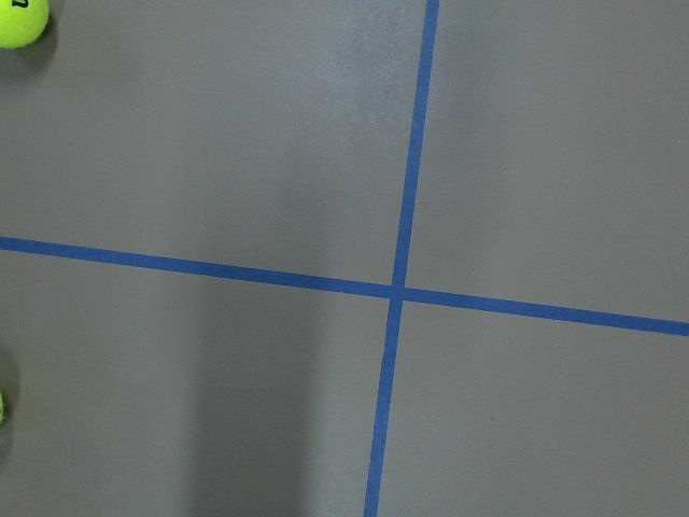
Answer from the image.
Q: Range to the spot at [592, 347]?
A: Approx. 0.373 meters
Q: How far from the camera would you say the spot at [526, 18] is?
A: Approx. 0.394 meters
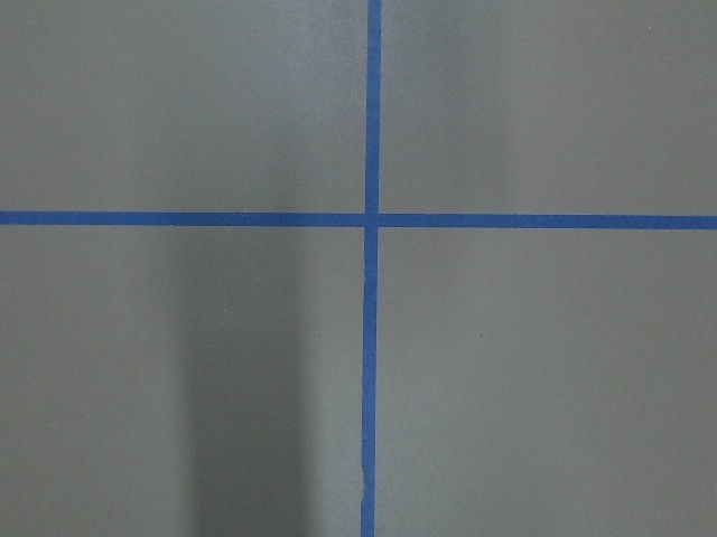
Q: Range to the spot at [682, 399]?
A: Approx. 0.374 meters
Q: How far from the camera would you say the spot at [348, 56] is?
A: Approx. 0.383 meters
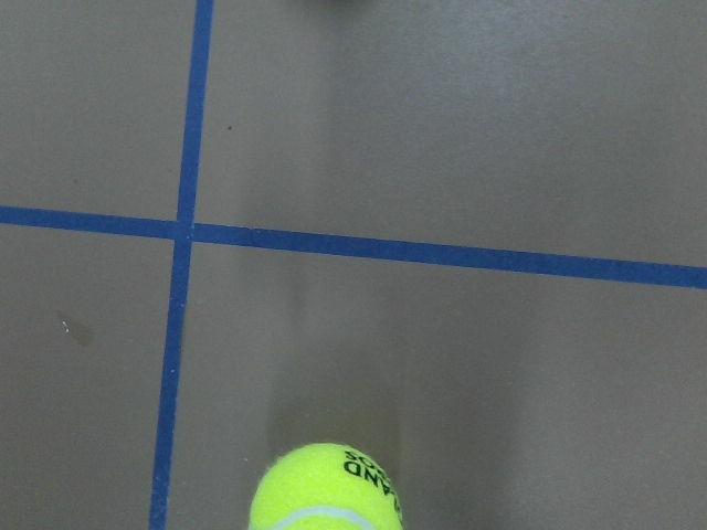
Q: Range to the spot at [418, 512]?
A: Approx. 0.260 meters
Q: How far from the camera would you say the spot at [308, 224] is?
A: Approx. 0.267 meters
